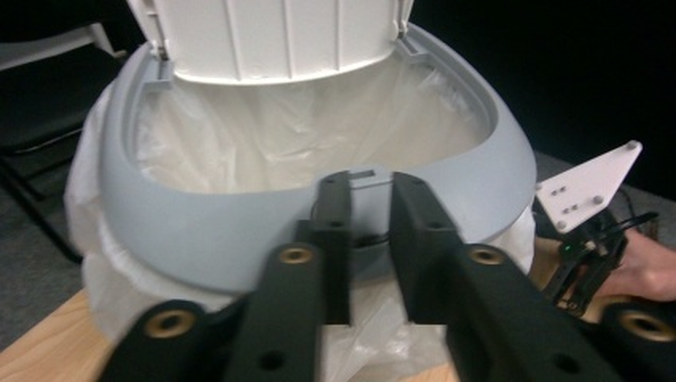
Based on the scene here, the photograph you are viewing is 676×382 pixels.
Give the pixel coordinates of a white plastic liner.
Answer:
(305,134)

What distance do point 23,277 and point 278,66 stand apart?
1.230 meters

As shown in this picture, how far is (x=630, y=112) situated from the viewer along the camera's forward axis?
3.404 ft

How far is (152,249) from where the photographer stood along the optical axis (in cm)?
10.9

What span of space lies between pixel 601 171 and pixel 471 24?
1.046m

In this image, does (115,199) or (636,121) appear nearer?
(115,199)

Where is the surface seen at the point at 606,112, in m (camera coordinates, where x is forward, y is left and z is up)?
(1.072, -0.839, 0.248)

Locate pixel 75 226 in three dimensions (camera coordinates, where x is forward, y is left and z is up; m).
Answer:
(0.160, 0.122, -0.017)

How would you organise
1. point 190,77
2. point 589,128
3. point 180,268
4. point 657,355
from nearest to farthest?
1. point 657,355
2. point 180,268
3. point 190,77
4. point 589,128

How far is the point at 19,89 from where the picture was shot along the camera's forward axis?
0.894 m

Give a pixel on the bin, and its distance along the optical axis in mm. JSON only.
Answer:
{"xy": [480, 190], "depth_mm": 128}

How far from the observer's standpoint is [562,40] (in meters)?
1.030

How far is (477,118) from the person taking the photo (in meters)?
0.178

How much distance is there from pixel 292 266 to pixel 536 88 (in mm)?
1324

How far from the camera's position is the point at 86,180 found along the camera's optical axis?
14.6 cm

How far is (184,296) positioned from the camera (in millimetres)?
105

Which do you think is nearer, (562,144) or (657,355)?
(657,355)

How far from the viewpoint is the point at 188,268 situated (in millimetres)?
105

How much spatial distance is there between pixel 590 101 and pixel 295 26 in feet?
3.967
